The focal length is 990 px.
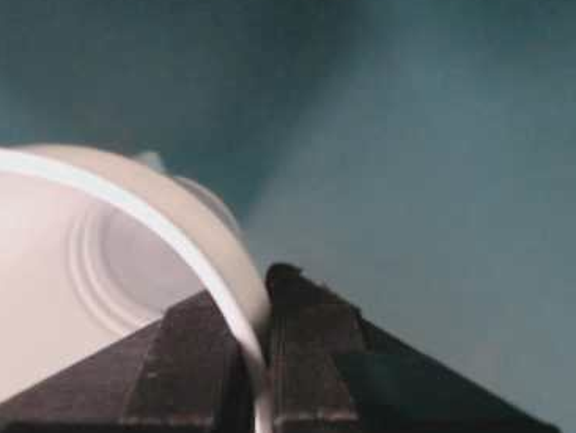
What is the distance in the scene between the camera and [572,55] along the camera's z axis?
201 millimetres

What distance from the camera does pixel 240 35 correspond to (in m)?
0.206

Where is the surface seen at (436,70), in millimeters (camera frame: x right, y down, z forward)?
(30, -30, 204)

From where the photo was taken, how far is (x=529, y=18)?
7.85 inches

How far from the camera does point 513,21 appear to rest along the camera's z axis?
20.0 centimetres

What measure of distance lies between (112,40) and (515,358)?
0.112 metres

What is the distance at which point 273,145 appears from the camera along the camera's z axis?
0.699 feet

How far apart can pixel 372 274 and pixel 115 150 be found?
6.2cm

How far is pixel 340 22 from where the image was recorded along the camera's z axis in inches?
7.97

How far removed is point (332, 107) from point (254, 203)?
0.028 m

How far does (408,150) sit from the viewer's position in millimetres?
210

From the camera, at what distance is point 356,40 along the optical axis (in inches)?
8.00

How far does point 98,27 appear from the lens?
0.208 metres

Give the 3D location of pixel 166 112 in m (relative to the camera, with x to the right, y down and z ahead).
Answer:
(-0.026, -0.022, 0.213)

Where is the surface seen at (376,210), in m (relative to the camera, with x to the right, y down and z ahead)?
(0.019, -0.001, 0.215)

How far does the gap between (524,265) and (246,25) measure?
7.9cm

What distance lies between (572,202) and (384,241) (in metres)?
0.041
